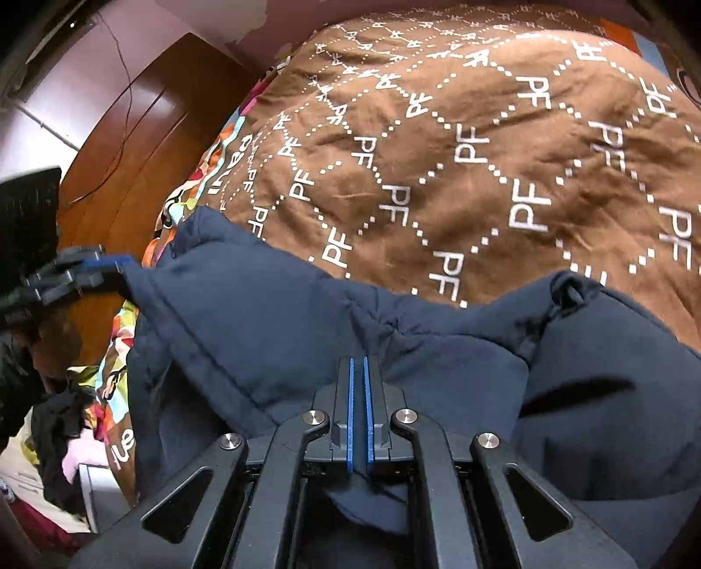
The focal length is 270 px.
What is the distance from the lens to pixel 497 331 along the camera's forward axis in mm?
110

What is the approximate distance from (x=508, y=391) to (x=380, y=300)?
0.269 ft

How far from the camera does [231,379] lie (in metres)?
0.11

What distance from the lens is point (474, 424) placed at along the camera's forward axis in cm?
9.1

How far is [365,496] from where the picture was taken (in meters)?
0.07

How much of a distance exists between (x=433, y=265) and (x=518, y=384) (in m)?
0.10

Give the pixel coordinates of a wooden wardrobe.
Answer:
(131, 145)

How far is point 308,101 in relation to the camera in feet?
0.99

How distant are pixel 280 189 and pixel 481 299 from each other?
0.731ft

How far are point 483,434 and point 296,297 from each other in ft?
0.36

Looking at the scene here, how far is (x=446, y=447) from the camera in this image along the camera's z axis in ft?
0.20

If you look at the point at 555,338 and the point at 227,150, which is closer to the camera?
the point at 555,338

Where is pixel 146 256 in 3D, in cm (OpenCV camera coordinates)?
(-63.0, -11.8, 65.1)

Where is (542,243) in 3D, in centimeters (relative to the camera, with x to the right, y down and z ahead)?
(11.0, -2.9, 12.5)

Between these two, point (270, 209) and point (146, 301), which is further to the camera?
point (270, 209)

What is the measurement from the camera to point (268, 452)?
6.2cm

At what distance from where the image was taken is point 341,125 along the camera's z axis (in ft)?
0.80

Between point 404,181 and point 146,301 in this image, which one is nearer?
point 146,301
